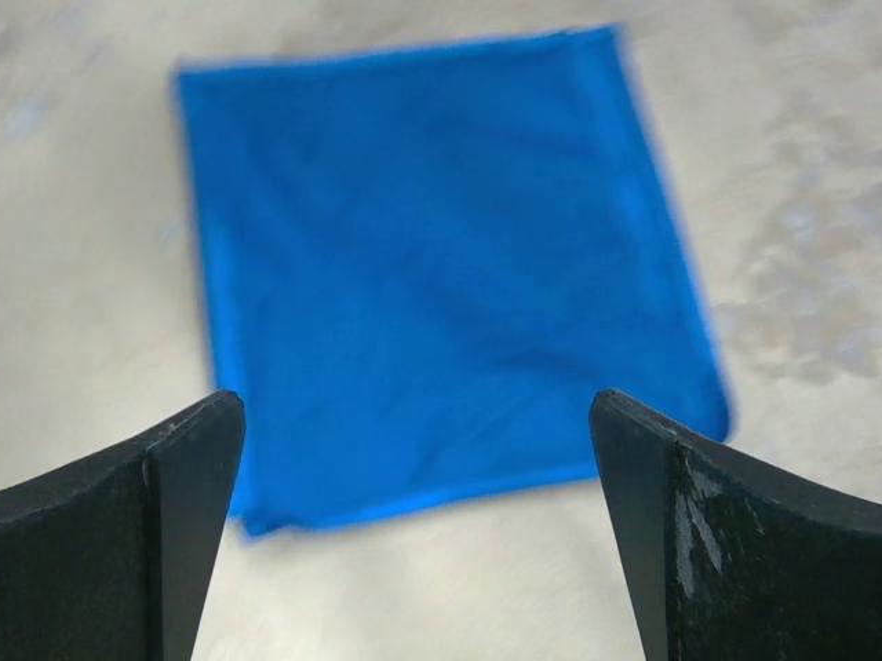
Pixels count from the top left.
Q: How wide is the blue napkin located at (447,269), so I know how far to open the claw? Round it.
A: Measured across, the blue napkin located at (447,269) comes to 25 cm.
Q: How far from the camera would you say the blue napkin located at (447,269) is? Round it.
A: From the lens, the blue napkin located at (447,269) is about 31 cm away.
